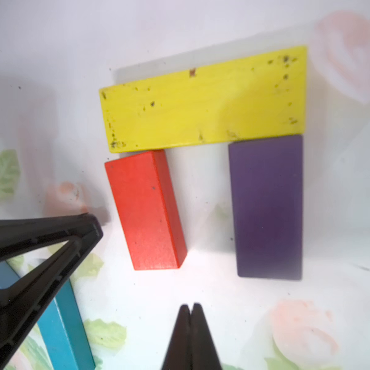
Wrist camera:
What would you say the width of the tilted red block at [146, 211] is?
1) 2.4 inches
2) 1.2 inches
2
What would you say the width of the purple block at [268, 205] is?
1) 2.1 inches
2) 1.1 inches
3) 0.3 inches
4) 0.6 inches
2
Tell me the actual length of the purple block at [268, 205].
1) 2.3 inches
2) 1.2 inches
1
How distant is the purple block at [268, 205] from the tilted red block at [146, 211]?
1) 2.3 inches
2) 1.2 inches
1
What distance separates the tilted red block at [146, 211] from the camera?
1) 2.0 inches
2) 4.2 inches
2
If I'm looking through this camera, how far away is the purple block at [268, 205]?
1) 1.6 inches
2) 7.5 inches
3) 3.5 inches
3
